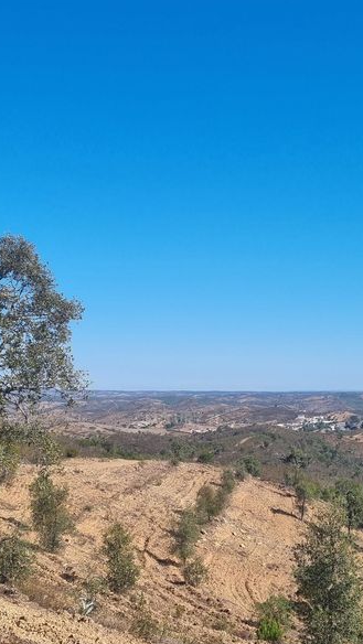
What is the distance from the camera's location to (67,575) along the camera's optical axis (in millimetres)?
25415

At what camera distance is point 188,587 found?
109 ft

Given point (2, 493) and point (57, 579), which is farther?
point (2, 493)

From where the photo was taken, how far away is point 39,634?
1198 cm

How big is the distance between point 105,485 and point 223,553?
17.8 metres

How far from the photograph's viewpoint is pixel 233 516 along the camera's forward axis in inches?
2067

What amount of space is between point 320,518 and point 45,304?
14.5 m

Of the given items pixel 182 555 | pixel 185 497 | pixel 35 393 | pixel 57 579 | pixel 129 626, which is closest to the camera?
pixel 35 393

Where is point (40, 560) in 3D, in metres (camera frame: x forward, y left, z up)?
(26.08, 6.71, -11.32)

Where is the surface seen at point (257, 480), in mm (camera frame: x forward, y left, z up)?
(71734, -9684, -20235)

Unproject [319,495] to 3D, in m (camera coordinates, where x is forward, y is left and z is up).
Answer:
(63.30, -15.55, -19.65)

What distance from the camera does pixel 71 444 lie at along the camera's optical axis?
75.7m

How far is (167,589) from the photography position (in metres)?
31.4

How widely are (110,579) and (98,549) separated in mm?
7059

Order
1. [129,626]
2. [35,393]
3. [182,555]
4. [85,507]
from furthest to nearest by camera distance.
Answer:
[85,507], [182,555], [129,626], [35,393]

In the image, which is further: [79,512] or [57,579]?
[79,512]

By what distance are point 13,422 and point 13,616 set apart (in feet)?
16.6

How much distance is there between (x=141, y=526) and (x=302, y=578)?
27903 mm

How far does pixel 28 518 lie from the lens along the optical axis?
121 ft

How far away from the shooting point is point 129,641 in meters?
14.2

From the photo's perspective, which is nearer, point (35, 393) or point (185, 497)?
point (35, 393)

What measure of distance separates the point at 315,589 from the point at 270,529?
35.4 metres

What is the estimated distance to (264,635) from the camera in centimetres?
2370
